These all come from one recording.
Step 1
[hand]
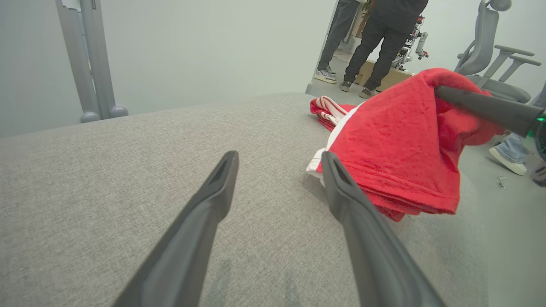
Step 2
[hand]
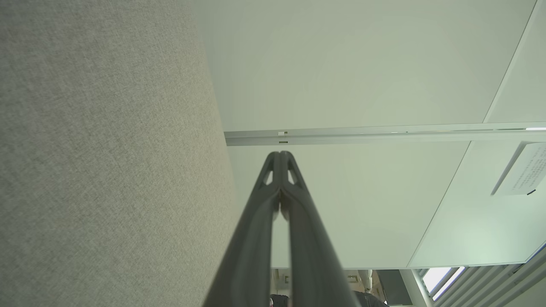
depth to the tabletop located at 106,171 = 15.9 cm
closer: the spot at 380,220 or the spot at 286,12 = the spot at 286,12
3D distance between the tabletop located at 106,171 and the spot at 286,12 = 61.4 cm
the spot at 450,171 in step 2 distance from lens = 88.8 cm
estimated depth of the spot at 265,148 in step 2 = 85.3 cm
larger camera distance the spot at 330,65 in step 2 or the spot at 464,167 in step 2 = the spot at 464,167 in step 2
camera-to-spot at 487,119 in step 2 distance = 73.3 cm
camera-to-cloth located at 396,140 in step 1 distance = 19.7 cm
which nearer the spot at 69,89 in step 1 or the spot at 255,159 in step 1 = the spot at 255,159 in step 1
